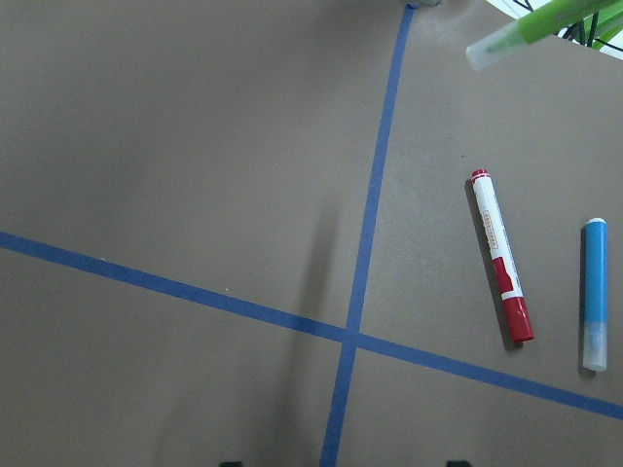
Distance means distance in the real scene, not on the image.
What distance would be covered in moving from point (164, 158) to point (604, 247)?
0.351 m

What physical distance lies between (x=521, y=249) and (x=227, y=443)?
0.852 feet

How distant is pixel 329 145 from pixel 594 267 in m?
0.231

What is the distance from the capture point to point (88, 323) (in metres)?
0.273

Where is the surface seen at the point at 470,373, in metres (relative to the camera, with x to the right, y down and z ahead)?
(0.108, 0.093, 0.305)

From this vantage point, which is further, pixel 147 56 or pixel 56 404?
pixel 147 56

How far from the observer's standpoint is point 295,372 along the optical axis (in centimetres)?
28.4

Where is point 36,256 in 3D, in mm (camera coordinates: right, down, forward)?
(-174, 13, 285)

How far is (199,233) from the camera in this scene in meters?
0.312

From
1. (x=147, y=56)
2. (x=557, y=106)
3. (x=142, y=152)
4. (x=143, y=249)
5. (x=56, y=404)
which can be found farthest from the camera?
(x=557, y=106)

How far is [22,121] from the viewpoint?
1.065 feet

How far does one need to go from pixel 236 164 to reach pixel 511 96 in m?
0.278

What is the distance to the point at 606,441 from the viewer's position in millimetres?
302

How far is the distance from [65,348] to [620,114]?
0.531 metres

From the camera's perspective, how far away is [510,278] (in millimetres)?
335

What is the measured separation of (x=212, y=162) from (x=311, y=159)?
7.6 centimetres

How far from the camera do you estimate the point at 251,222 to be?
1.062 feet

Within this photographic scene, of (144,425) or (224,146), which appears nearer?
(144,425)

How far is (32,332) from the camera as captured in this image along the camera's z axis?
0.265 meters

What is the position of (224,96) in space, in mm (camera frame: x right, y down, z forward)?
(-71, -113, 369)

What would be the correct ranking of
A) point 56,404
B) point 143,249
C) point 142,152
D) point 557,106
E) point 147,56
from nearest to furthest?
point 56,404
point 143,249
point 142,152
point 147,56
point 557,106

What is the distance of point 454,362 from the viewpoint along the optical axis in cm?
30.7

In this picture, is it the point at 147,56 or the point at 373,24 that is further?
the point at 373,24
